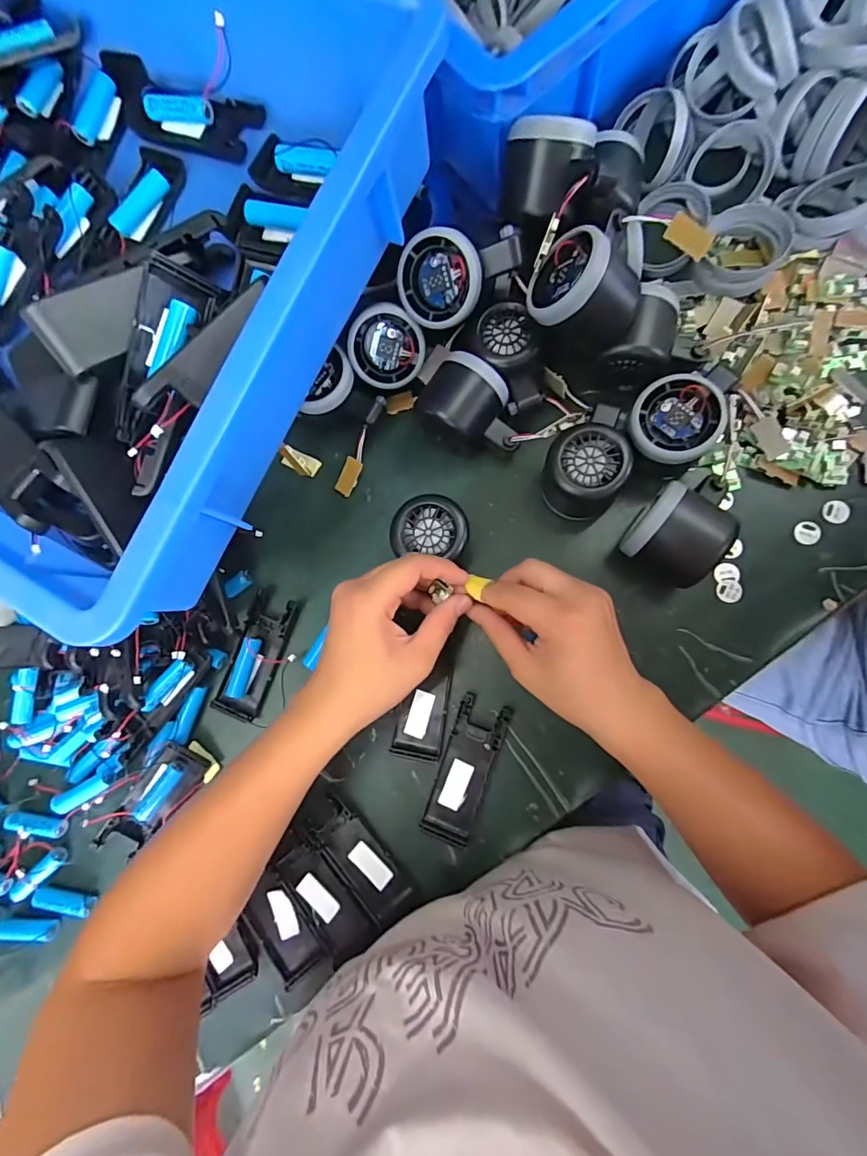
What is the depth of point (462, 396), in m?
0.332
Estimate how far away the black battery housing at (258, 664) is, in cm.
38.1
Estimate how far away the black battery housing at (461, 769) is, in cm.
34.4
